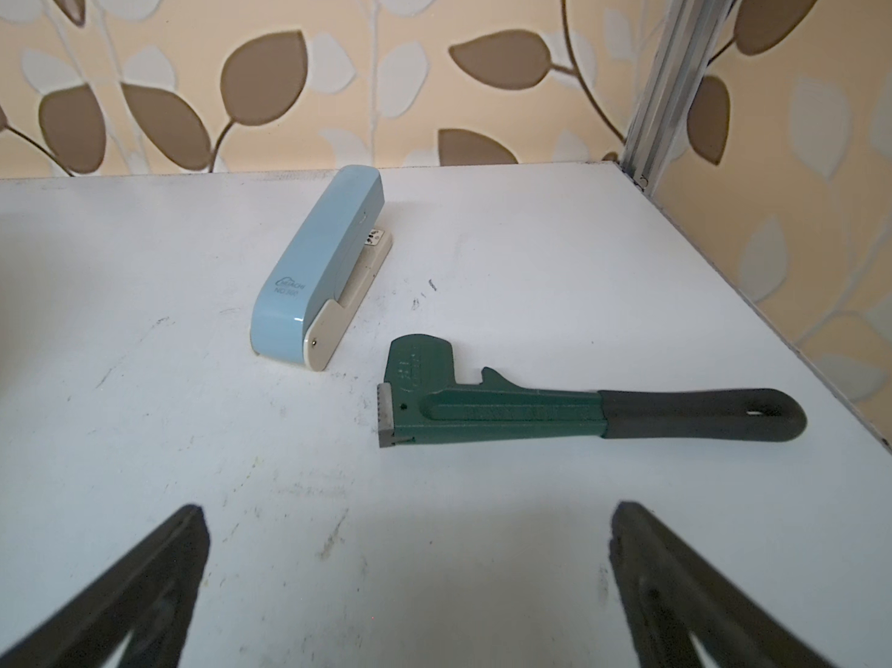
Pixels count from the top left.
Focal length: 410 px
In the camera image, which way should you move to go from the green wrench seen at (538,407) toward the light blue stapler seen at (322,269), left or right?
left
If I exchange the positions of the light blue stapler seen at (322,269) and the green wrench seen at (538,407), which way does the green wrench seen at (538,407) travel in this photo, right or left?
left
If you rotated this photo by 180 degrees, would the green wrench seen at (538,407) be the higher of the two, compared with the light blue stapler seen at (322,269)?
yes
